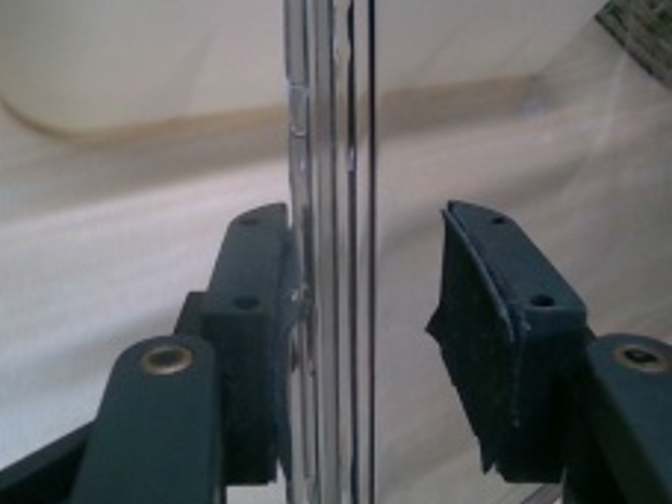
Is pixel [478, 396] less than 140 mm away from where the picture was taken? (yes/no) yes
What is the distance between the camera and pixel [222, 225]? Looks like 214 mm.
Along the viewing direction, how far away is pixel [92, 313]? It's roughly 179 mm from the lens.
Is pixel [175, 263] further away from the camera than pixel [275, 408]? (yes/no) yes
What's the depth of pixel [104, 54] in this frame? Its depth is about 179 mm.
What's the camera depth reading for pixel [13, 216]? I'd say 184 mm.
Between pixel [275, 408] and pixel [13, 216], what's the distance? That's roughly 141 mm.
